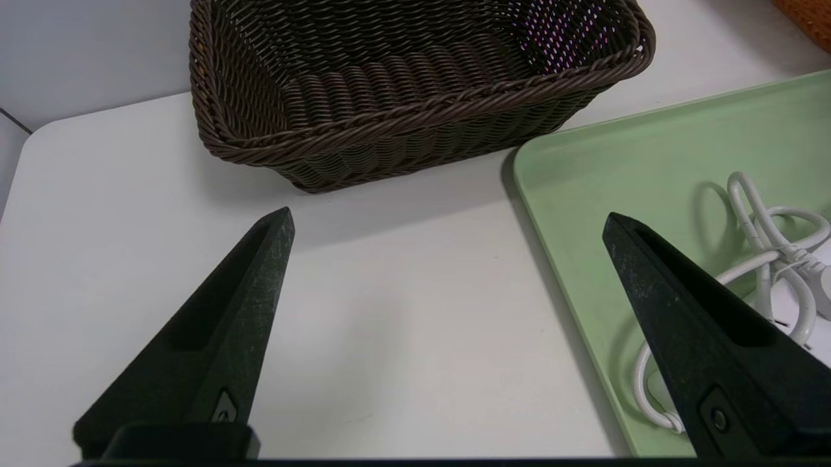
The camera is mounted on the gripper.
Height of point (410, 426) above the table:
0 mm
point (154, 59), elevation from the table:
40 mm
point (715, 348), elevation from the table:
200 mm
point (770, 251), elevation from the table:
39 mm
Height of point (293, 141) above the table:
99 mm
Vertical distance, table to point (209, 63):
104 mm
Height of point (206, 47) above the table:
105 mm
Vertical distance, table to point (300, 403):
0 mm
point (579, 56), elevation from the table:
54 mm
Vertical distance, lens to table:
281 mm
